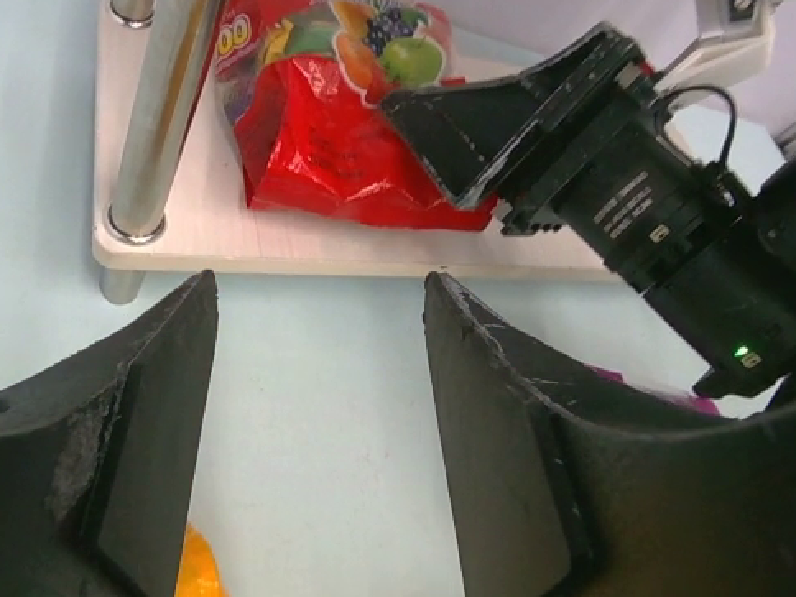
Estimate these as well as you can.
Is the orange-yellow bag located at [198, 571] on the gripper's right or left side? left
Does the red candy bag located at [308, 56] lie closer than 400 mm to the tips of the claw? Return a boolean. true
